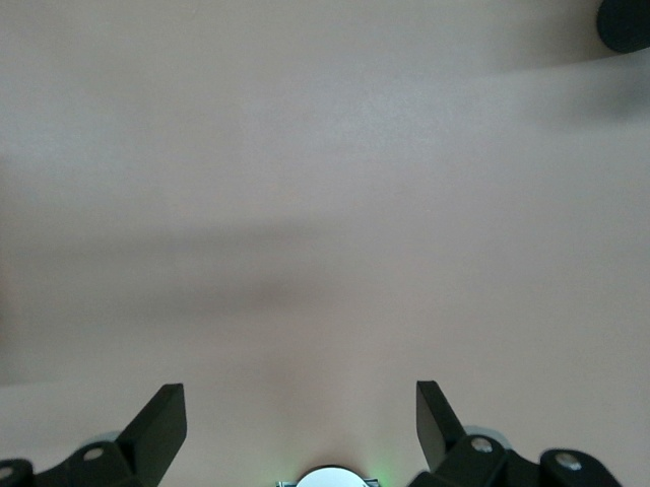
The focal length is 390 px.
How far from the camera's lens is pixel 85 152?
60.0cm

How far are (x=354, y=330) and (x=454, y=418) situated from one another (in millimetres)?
552

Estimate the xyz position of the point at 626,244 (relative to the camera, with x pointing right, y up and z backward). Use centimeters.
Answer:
(48.6, 0.2, -63.4)

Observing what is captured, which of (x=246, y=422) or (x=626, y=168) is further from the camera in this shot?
(x=246, y=422)

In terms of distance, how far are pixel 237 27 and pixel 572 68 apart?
49.8cm

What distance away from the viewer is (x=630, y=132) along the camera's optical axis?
0.60 meters

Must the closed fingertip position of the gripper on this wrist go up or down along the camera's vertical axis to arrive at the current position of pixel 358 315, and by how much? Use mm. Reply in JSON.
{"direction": "down", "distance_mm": 57}

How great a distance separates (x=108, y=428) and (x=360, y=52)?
76.8 cm

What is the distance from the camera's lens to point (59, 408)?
69.2 centimetres

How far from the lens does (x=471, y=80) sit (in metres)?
0.58

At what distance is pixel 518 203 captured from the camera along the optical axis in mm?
620

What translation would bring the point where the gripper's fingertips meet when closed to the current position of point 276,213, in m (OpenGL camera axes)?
(-0.070, 0.110, -0.459)

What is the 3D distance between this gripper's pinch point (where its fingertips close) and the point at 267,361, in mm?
537

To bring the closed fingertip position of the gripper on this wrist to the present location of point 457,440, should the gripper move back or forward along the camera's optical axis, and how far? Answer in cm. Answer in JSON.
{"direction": "back", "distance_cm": 5.1}

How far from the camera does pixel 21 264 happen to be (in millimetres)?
636

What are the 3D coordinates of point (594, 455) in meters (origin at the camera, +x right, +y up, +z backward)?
(0.489, -0.385, -0.713)

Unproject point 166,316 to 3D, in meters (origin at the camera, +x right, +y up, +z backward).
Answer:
(-0.271, -0.119, -0.656)

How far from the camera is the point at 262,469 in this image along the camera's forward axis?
0.72 meters

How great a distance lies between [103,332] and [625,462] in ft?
3.15

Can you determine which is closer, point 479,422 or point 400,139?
point 400,139

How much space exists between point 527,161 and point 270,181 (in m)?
0.40

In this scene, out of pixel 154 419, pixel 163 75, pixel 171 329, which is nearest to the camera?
pixel 154 419

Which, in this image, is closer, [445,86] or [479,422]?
[445,86]

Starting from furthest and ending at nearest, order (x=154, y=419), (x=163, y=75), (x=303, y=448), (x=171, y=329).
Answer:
(x=303, y=448)
(x=171, y=329)
(x=163, y=75)
(x=154, y=419)

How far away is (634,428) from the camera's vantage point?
703 mm

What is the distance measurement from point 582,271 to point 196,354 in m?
0.66

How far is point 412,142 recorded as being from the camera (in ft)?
1.97
